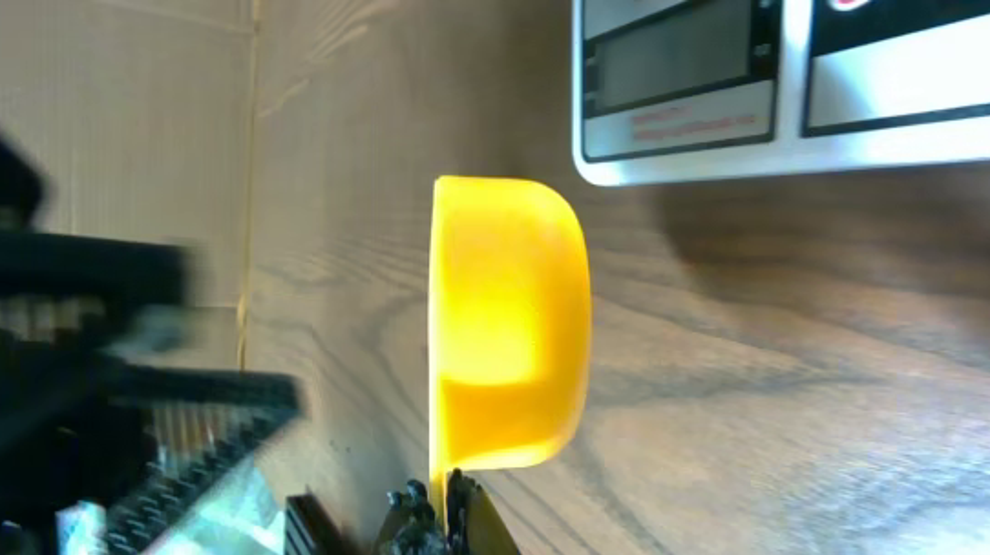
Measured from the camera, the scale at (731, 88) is 15 centimeters away.
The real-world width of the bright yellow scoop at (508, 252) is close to 3 centimeters.
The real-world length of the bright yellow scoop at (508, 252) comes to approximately 5 centimeters.
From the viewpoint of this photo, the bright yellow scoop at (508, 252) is 10 centimeters away.
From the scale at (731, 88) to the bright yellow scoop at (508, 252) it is 9 centimeters.
